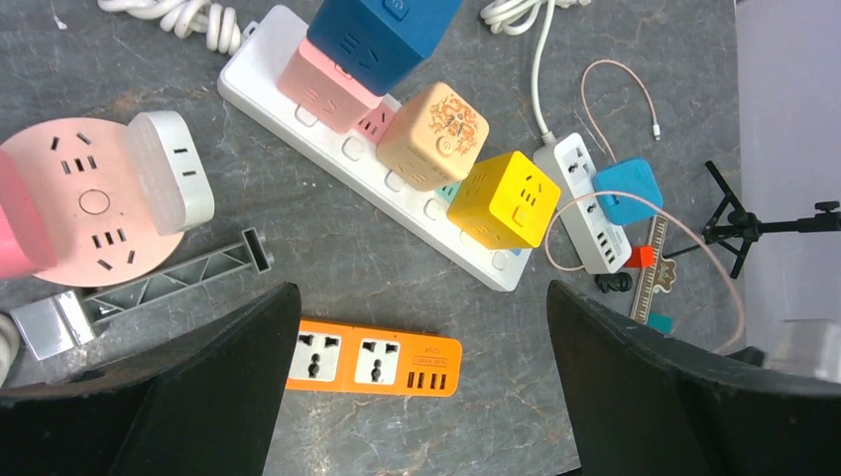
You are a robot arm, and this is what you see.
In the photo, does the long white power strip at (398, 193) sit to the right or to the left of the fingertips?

left

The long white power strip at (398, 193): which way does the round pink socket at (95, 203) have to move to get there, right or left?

right

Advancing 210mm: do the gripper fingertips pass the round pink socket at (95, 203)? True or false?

True.

